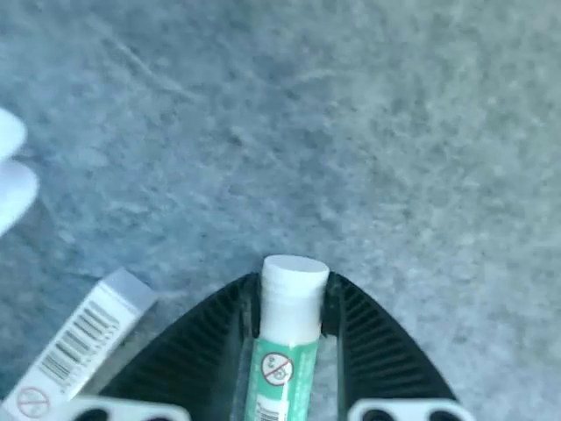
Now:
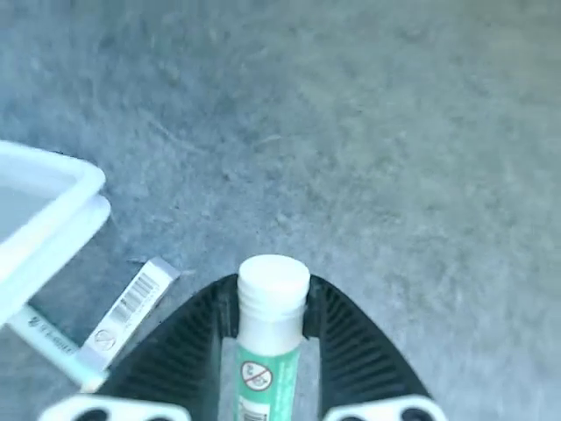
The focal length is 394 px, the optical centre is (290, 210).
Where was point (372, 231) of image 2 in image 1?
[476, 237]
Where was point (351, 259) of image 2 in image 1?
[437, 281]
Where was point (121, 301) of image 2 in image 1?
[57, 345]
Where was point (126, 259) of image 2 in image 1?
[71, 270]
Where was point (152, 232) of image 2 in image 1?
[114, 229]
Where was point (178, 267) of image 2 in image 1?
[155, 285]
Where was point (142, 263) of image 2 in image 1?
[96, 279]
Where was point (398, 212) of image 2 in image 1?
[522, 208]
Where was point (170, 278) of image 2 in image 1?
[137, 310]
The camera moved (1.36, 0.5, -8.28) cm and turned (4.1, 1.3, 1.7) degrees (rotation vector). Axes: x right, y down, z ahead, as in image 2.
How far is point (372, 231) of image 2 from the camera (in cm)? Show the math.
Same point in image 1: (476, 237)
Lens distortion: small
Without the rotation = (476, 237) rotated by (-4.1, -1.3, -1.7) degrees = (468, 260)
Parallax in x = 468 − 372 = 96 px
Pixels from centre = 468 − 290 = 178 px
Depth = (focal length × move right − pixels from centre × move ahead) ÷ parallax = (394 × 1.36 − 178 × (-8.28)) ÷ 96 = (535.84 − (-1473.84)) ÷ 96 = 2009.68 ÷ 96 = 20.9 cm
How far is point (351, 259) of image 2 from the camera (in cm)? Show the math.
Same point in image 1: (437, 281)
Lens distortion: small
Without the rotation = (437, 281) rotated by (-4.1, -1.3, -1.7) degrees = (432, 305)
Parallax in x = 432 − 351 = 81 px
Pixels from centre = 432 − 290 = 142 px
Depth = (focal length × move right − pixels from centre × move ahead) ÷ parallax = (394 × 1.36 − 142 × (-8.28)) ÷ 81 = (535.84 − (-1175.76)) ÷ 81 = 1711.6 ÷ 81 = 21.1 cm
